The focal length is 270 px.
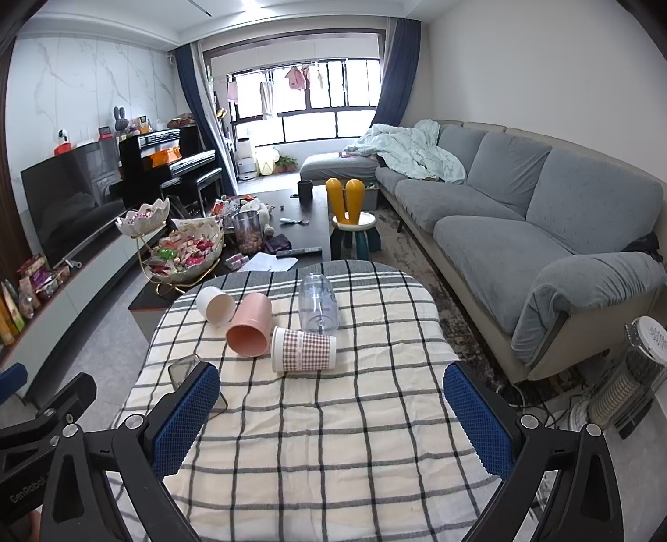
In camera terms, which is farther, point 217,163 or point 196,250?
point 217,163

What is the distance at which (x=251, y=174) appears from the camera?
4497 mm

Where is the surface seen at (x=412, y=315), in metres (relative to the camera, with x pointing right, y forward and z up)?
(0.151, 0.495, -0.084)

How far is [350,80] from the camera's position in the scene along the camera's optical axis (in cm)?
380.4

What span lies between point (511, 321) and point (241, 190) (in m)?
3.699

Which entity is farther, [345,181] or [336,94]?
[336,94]

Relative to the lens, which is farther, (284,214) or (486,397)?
(284,214)

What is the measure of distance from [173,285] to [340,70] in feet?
14.996

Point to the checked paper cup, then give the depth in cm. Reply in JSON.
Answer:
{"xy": [303, 350], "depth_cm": 37.4}

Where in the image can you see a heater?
[634, 379]

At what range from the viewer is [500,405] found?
0.223 ft

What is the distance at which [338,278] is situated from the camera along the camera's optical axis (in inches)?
24.23

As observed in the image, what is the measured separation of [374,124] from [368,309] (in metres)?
2.966

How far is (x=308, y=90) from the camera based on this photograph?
3.829 meters

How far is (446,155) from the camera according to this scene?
196.5 cm

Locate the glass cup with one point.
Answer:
(183, 368)

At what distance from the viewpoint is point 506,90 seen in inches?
56.05

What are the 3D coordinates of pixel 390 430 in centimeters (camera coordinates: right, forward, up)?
(7.6, 30.6, -20.9)

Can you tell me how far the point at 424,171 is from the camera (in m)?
1.898

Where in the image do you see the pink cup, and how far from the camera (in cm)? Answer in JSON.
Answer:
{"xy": [250, 329], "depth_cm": 43.4}

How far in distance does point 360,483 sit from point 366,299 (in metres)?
0.359
